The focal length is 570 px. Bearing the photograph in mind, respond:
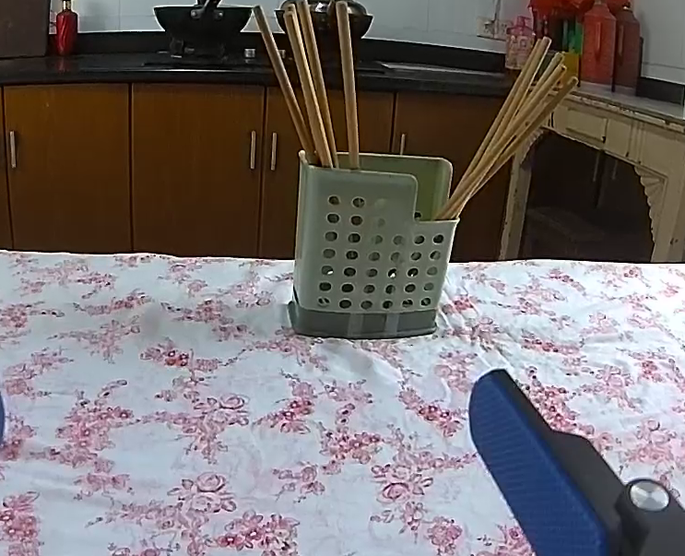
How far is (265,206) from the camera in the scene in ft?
5.226

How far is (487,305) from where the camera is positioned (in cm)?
54.6

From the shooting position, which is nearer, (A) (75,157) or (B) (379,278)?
(B) (379,278)

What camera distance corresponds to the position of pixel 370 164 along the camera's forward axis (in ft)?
1.507

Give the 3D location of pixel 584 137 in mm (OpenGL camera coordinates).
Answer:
(598, 319, -1261)

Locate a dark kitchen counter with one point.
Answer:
(57, 69)

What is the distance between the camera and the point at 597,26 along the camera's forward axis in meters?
1.760

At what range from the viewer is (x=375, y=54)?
1998 millimetres

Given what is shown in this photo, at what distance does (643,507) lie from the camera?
0.071 metres

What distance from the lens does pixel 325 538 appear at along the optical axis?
270mm

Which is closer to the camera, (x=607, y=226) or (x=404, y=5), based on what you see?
(x=607, y=226)

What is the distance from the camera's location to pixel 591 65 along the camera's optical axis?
1.840m

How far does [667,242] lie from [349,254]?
2.797 ft

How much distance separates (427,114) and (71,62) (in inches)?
42.98

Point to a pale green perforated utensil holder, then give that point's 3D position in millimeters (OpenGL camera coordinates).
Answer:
(371, 258), at (22, 15, -439)

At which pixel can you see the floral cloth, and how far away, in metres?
(149, 452), 0.308 metres

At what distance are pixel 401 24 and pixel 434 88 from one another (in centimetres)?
58.8

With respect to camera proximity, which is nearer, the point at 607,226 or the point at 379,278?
the point at 379,278

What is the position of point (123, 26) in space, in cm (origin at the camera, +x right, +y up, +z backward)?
(-76.0, 89.5, -176.0)

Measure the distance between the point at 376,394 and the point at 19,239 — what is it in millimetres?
1456
